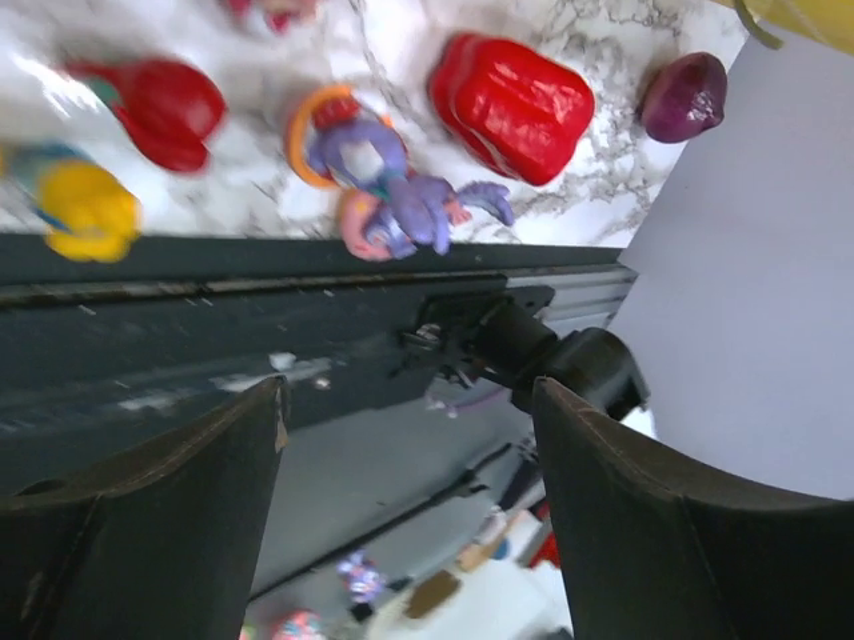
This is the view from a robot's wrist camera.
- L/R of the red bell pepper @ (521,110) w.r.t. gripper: right
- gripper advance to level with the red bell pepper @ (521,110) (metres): 0.183
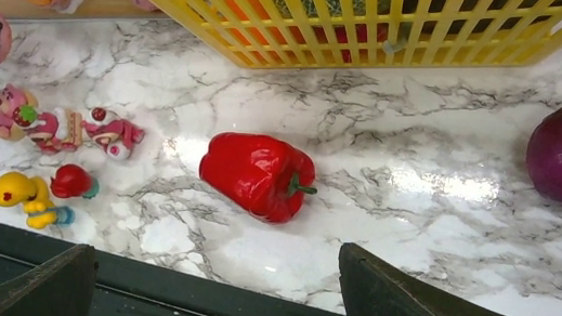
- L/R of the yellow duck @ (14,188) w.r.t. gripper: left
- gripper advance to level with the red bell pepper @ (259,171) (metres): 0.147
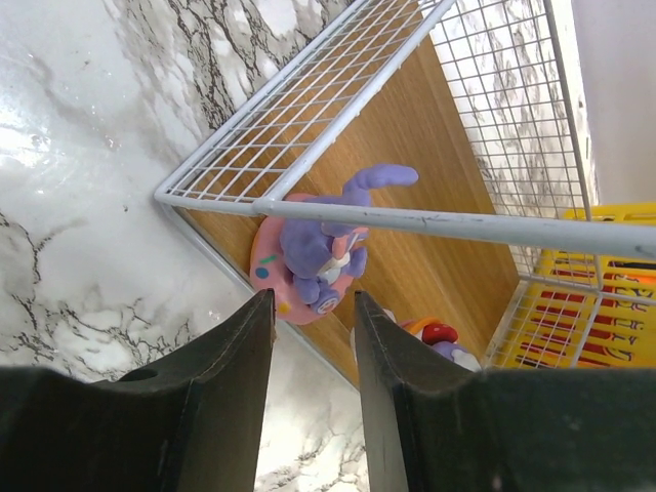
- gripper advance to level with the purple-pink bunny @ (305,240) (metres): 0.026
